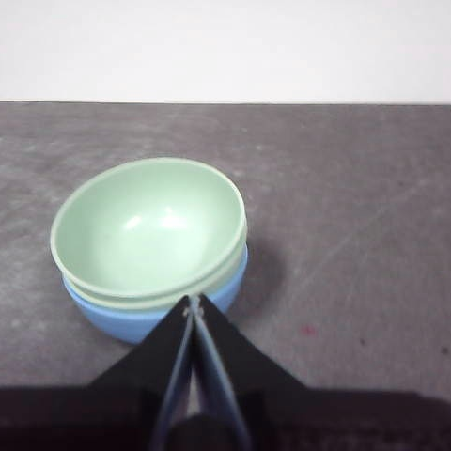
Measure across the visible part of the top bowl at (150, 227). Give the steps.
Actual span ~ 13.0 cm
Edge pixels: (53, 253), (242, 204)
Span in the image = sqrt((242 - 53)**2 + (253 - 204)**2) = 195 px
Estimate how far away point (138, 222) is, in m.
0.36
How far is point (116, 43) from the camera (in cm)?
72.2
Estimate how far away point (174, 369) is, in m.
0.09
